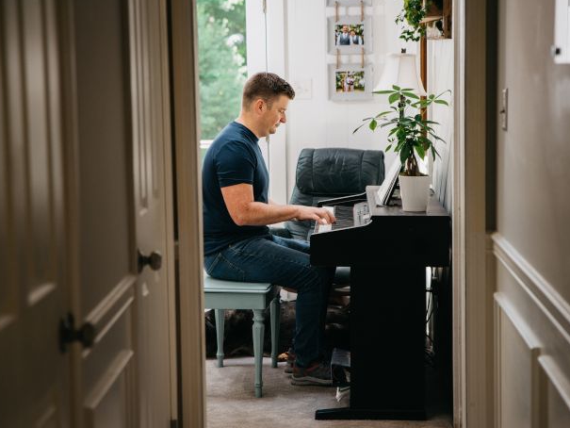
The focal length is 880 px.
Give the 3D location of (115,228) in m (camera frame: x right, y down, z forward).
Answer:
(-0.39, 0.03, 2.02)

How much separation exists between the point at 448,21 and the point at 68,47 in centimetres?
237

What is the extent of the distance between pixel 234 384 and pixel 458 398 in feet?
3.80

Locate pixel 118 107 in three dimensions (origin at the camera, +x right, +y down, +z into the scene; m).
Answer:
(-0.39, -0.25, 2.07)

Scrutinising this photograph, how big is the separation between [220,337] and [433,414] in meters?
1.16

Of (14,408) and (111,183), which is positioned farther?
(111,183)

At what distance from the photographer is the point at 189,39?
2.65 metres

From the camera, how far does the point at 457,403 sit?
3486mm

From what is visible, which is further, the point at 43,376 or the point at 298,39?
the point at 298,39

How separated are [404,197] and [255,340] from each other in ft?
3.16

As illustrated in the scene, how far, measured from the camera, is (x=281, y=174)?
18.4 ft

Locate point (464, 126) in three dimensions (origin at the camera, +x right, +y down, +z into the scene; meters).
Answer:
(0.54, -0.26, 2.63)

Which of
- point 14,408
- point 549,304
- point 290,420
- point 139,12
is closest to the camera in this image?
point 14,408

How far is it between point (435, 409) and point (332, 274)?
0.84 meters

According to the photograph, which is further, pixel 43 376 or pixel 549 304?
pixel 549 304

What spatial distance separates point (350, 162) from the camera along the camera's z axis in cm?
518

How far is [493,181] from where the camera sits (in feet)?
8.64

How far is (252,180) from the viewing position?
407cm

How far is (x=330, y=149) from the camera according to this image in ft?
17.3

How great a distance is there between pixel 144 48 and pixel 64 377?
1.10 m

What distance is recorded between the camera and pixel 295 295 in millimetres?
5561

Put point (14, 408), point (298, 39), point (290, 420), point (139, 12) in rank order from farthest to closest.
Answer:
point (298, 39) > point (290, 420) > point (139, 12) > point (14, 408)

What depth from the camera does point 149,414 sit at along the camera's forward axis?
2.42m
